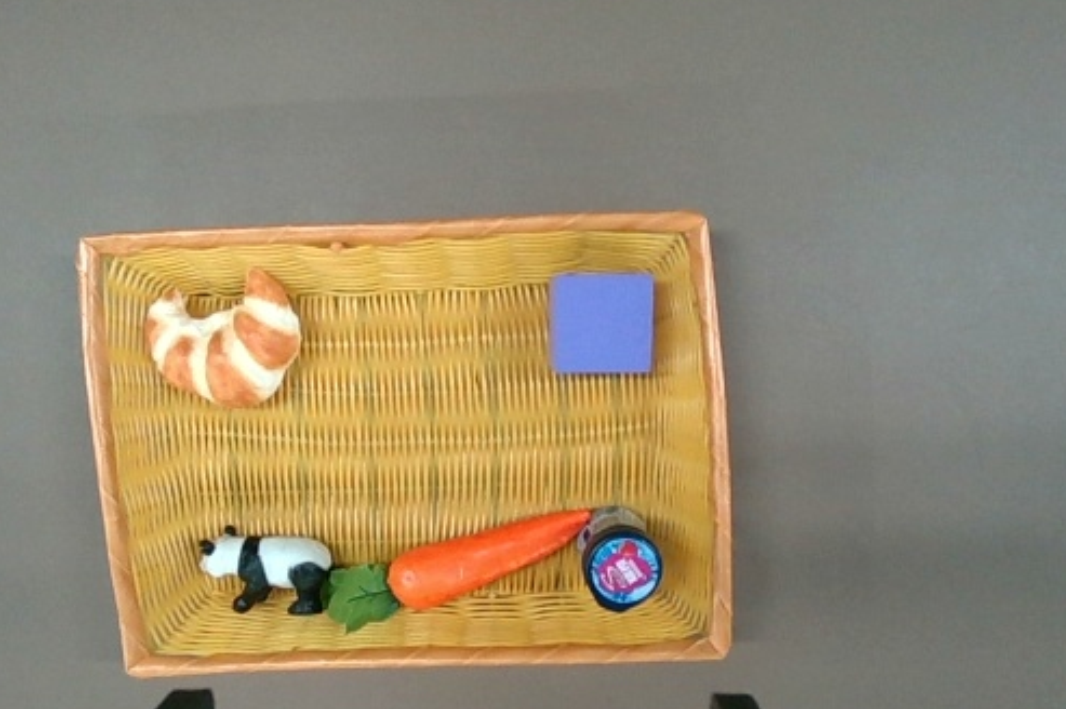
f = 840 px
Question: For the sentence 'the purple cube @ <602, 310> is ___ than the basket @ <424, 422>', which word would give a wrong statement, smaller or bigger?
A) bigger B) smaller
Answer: A) bigger

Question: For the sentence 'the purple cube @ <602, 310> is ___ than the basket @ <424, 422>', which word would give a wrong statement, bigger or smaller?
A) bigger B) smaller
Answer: A) bigger

